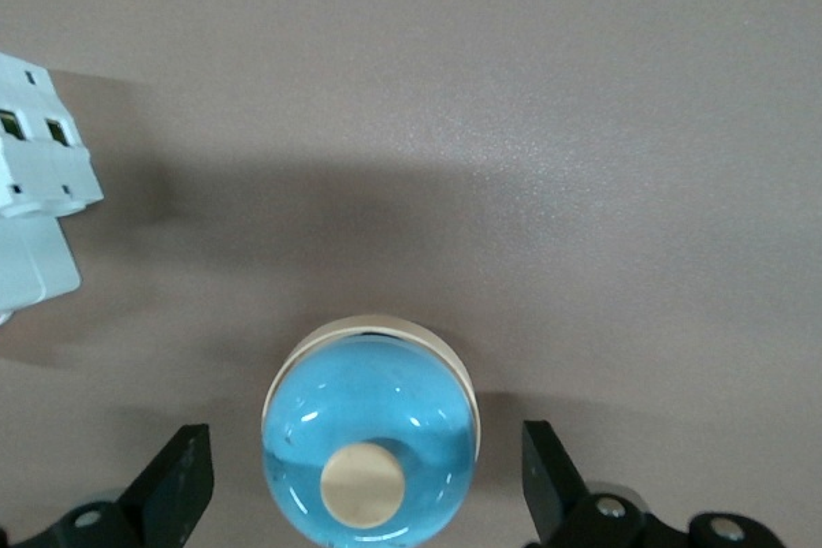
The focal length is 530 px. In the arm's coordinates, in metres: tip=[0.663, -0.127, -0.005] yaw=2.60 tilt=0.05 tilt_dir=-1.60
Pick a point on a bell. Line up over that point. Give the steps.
Bell: pixel (371, 455)
Spot straight below the gripper: (366, 432)
Error right in the image ~ 0.004 m
Error up in the image ~ 0.012 m (as if seen from straight overhead; perspective puts the point's pixel below the landing spot)
Image right, in the arm's axes = (cos(yaw), sin(yaw)) = (cos(2.60), sin(2.60)) = (-0.857, 0.516)
Image up, in the arm's axes = (-sin(yaw), cos(yaw)) = (-0.516, -0.857)
Move = error right * image right + error up * image up = 0.004 * (-0.857, 0.516) + 0.012 * (-0.516, -0.857) = (-0.010, -0.008) m
Goal = tip + move = (0.663, -0.127) + (-0.010, -0.008) = (0.653, -0.135) m
Length of the move = sqrt((-0.010)**2 + (-0.008)**2) = 0.013 m
Lined up already (within 0.02 m)? 0.013 < 0.02, so yes
